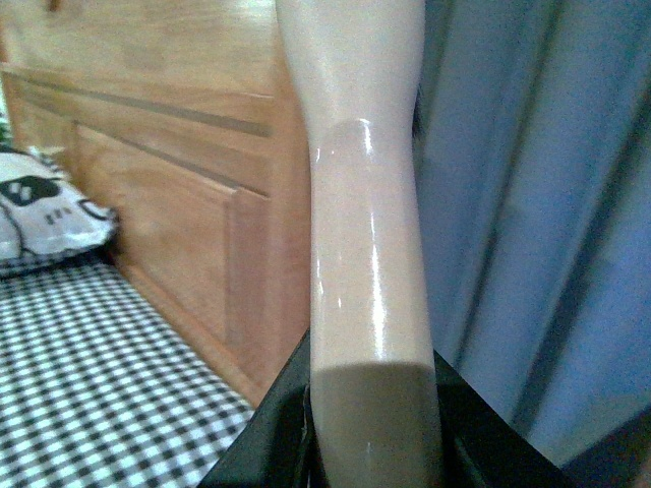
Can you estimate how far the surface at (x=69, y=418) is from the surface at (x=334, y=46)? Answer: about 491 mm
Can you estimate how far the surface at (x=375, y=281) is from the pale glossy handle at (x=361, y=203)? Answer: about 16 mm
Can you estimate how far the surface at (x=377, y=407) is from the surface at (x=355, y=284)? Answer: about 22 mm
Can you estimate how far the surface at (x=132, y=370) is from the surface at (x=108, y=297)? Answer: about 211 mm
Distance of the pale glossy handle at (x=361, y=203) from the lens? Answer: about 82 mm
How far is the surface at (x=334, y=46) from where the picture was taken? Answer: about 95 mm
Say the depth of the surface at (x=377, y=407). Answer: about 67 mm
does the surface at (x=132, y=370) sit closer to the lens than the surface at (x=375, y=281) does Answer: no
